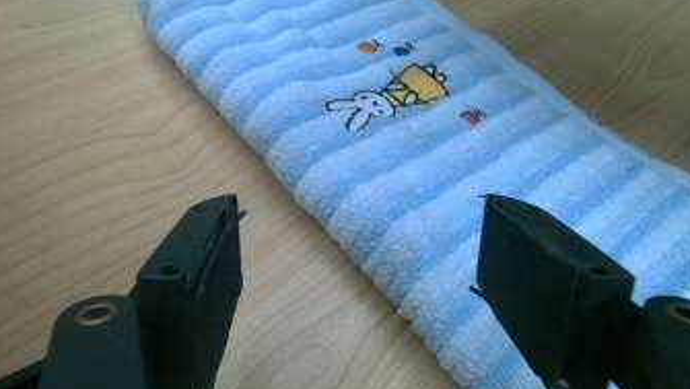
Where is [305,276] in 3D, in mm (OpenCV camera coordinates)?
(-14, 29, 158)

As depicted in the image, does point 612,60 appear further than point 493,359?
Yes

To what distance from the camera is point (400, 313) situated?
0.145 metres

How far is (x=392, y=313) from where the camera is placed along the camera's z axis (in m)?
0.154

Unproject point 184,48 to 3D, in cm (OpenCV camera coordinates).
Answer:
(-7.2, -6.6, 19.7)

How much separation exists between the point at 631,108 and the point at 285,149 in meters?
0.178

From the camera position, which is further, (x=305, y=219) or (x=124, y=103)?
(x=124, y=103)

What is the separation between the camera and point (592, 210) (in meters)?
0.170

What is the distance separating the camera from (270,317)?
148 millimetres

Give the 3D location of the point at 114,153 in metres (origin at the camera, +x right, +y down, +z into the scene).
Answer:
(-0.097, -0.017, 0.181)

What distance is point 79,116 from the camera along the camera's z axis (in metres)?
0.191

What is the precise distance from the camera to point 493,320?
138mm

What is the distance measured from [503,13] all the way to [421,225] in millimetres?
179

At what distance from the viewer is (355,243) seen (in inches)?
6.04

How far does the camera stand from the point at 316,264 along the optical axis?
162mm

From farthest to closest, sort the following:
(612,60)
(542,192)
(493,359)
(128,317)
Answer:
(612,60), (542,192), (493,359), (128,317)

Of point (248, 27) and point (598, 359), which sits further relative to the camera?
point (248, 27)

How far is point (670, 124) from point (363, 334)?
18.8 centimetres

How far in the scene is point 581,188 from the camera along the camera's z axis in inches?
6.87

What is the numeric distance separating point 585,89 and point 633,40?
0.063 meters

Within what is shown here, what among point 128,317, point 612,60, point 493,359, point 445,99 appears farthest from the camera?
point 612,60

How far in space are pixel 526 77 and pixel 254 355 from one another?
0.168m

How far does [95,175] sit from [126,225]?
0.095 ft
